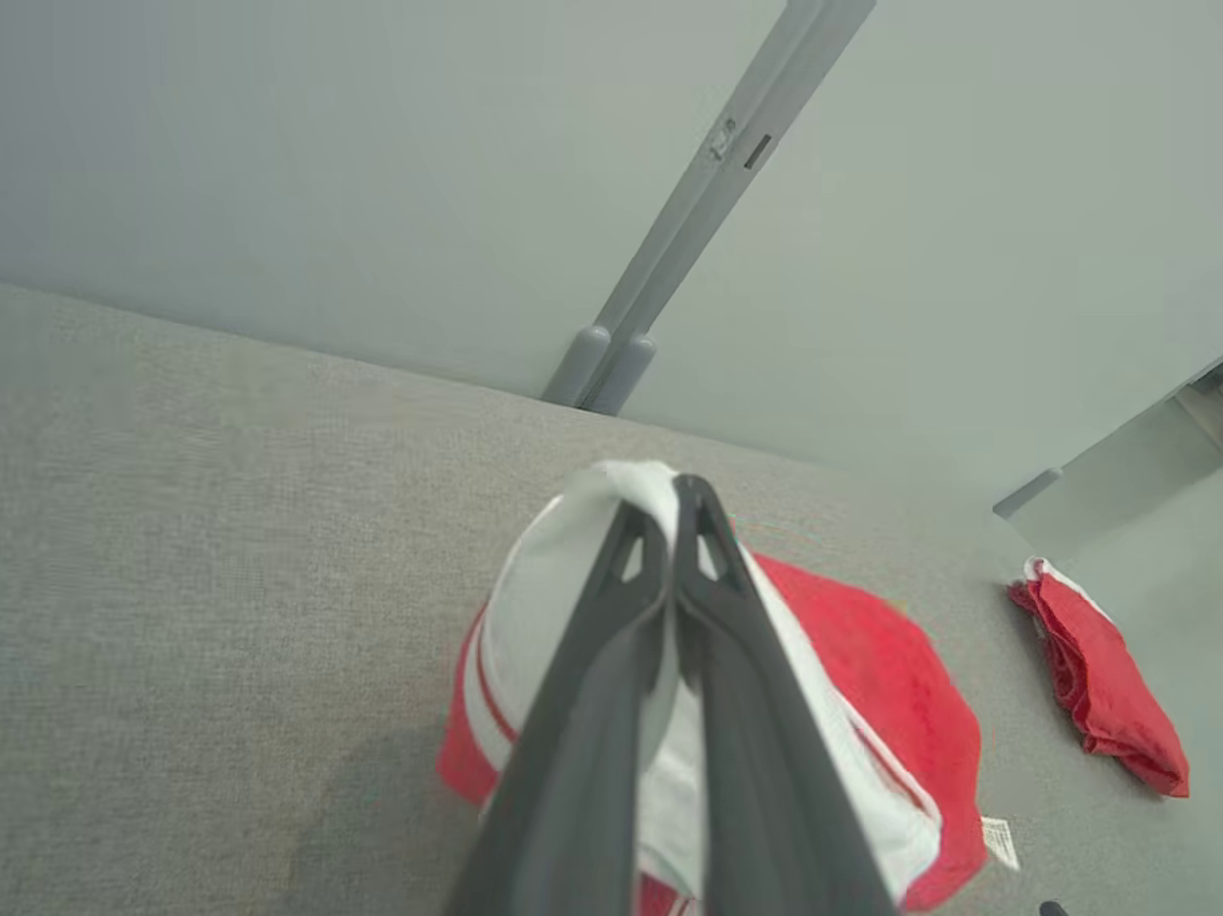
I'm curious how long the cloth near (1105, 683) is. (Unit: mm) 201 mm
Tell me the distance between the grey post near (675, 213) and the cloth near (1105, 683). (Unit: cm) 55.4 cm
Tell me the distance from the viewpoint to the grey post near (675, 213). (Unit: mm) 655 mm
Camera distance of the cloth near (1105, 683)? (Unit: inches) 19.0 in
